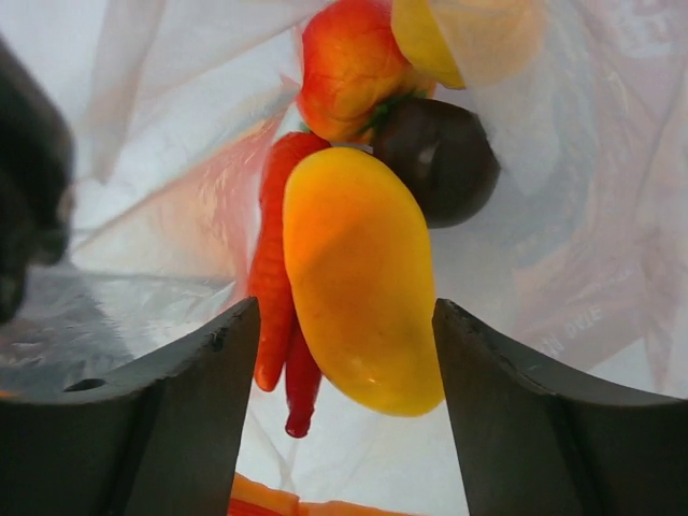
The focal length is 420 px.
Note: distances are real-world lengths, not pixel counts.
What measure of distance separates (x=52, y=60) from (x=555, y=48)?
0.398 m

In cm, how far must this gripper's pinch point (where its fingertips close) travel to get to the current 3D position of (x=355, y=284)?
1.3

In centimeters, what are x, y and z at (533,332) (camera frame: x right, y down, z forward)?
(11.5, 4.7, 25.7)

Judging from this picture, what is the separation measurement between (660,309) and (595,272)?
0.133 feet

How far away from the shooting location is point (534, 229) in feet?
0.849

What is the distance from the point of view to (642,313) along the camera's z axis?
24.3cm

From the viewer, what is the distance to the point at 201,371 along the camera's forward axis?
9.3 cm

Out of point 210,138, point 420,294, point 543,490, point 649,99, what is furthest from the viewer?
point 210,138

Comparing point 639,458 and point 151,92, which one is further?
point 151,92

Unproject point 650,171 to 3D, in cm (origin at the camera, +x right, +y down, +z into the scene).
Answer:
(17.9, -5.0, 24.4)

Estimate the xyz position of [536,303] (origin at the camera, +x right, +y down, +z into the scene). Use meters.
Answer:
(0.117, 0.029, 0.257)

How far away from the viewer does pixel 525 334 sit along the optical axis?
25.8cm

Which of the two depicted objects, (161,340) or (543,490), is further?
(161,340)

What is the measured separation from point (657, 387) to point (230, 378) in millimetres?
249

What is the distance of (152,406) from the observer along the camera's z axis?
0.070 metres

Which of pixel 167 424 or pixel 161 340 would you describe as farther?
pixel 161 340

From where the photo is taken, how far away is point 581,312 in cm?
25.1

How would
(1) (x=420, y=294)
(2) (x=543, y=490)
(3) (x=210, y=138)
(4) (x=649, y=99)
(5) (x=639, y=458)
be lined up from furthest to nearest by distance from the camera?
(3) (x=210, y=138), (4) (x=649, y=99), (1) (x=420, y=294), (2) (x=543, y=490), (5) (x=639, y=458)

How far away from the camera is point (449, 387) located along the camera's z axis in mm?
125

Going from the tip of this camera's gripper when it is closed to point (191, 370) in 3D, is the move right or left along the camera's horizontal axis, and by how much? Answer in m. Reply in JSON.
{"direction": "left", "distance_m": 0.031}

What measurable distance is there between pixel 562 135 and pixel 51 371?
1.389 feet

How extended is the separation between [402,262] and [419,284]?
0.036 ft

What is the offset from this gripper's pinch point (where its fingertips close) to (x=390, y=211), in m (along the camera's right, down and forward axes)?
(0.018, -0.035, 0.014)

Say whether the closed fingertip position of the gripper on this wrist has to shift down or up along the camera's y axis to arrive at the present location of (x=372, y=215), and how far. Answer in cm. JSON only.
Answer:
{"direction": "up", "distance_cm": 3.3}

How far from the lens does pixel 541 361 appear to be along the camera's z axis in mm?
90

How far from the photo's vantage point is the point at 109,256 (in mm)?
341

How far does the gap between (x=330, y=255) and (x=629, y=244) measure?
0.192 m
